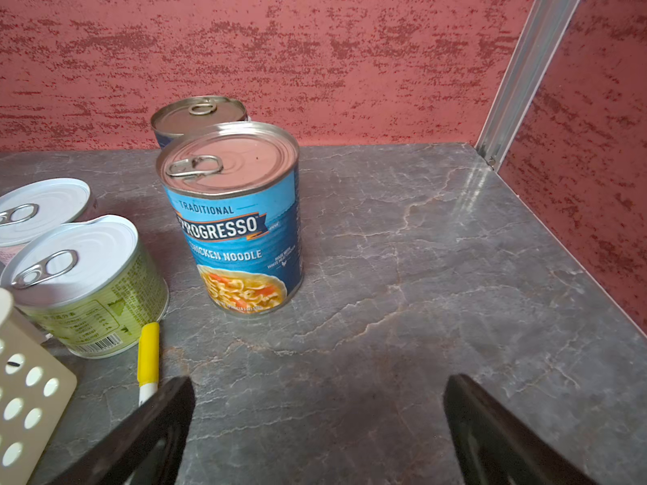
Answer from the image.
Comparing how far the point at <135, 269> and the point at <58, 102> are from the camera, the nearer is the point at <135, 269>.
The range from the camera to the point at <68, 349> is 7.6 in.
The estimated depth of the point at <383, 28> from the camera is 13.8 in.
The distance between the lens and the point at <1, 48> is 13.0 in.
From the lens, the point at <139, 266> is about 7.3 in away.
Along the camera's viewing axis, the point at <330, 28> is 13.6 in out.
